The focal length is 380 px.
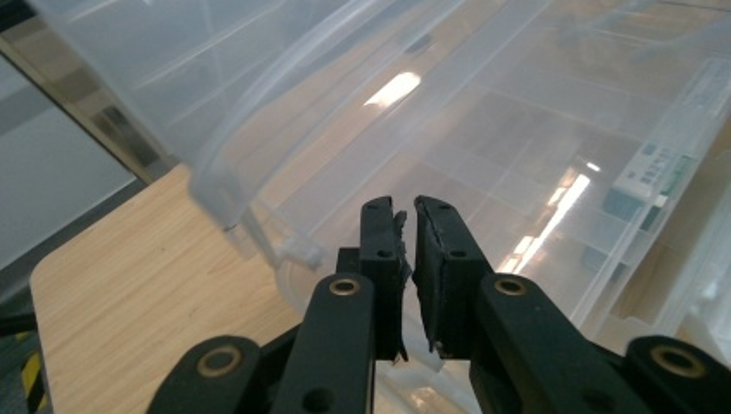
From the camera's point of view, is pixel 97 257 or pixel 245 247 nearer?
pixel 245 247

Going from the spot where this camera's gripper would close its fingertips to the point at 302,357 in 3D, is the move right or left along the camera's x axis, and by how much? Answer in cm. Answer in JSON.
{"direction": "left", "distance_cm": 1.9}

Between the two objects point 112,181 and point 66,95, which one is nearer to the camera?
point 66,95

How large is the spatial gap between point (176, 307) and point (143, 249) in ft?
0.31

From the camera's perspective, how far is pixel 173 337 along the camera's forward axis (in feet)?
1.09

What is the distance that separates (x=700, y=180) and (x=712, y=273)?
0.437 feet

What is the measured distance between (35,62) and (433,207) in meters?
1.41

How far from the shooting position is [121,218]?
0.44 meters

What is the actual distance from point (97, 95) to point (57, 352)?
1.13 m

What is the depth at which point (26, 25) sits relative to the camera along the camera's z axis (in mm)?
1014

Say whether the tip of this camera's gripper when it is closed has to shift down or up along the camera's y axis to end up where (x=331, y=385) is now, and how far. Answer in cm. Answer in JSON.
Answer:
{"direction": "down", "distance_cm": 1.7}

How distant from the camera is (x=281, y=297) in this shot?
331mm

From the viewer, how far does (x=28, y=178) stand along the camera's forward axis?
1152 millimetres

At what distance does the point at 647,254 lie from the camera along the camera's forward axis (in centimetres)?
27.9

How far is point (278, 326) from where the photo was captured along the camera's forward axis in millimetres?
315

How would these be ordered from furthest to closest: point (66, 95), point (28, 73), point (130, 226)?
point (66, 95) > point (28, 73) > point (130, 226)

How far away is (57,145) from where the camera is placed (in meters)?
1.16

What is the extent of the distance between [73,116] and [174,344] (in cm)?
119.0

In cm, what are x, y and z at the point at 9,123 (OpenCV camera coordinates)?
(-101.7, -23.6, 106.0)

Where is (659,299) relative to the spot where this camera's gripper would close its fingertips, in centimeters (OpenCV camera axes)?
(19.5, 5.8, 14.6)

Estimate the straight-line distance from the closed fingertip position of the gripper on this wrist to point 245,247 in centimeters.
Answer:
27.4

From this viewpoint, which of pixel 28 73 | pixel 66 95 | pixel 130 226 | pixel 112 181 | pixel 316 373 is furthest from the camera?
pixel 112 181

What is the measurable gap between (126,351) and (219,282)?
0.10 metres

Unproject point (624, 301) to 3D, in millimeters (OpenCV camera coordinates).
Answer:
(184, 67, 264)

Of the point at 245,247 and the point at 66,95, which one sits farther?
the point at 66,95

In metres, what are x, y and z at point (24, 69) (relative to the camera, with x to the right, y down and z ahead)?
(-0.961, -0.384, 1.047)

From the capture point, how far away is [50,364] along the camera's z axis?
0.34 metres
